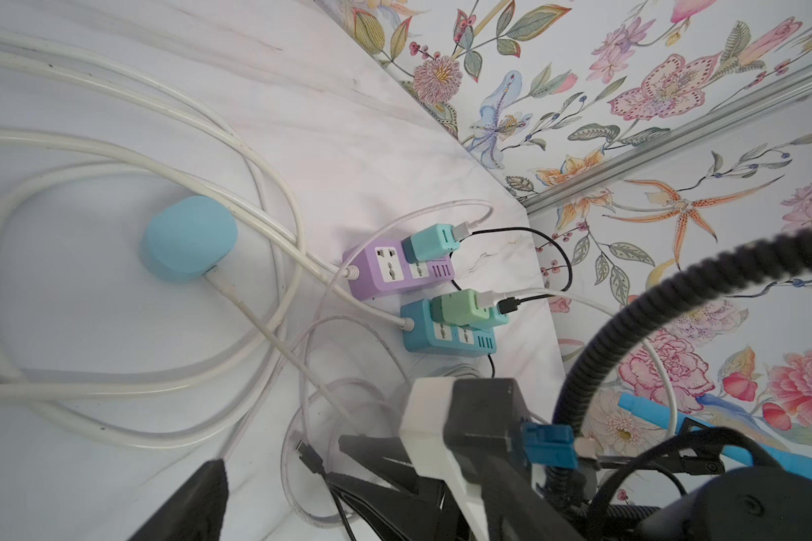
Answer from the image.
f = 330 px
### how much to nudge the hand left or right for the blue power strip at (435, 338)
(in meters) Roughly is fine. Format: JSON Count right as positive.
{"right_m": 0.08}

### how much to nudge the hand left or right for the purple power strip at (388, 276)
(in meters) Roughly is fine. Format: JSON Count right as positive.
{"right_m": 0.03}

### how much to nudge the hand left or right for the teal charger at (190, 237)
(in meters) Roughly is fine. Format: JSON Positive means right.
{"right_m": -0.10}

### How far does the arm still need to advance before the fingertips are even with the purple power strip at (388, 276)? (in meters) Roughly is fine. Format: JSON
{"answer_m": 0.23}

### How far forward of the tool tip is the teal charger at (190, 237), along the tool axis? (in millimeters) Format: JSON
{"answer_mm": 133}

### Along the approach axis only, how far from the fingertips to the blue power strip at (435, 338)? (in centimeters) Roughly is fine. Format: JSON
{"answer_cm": 23}

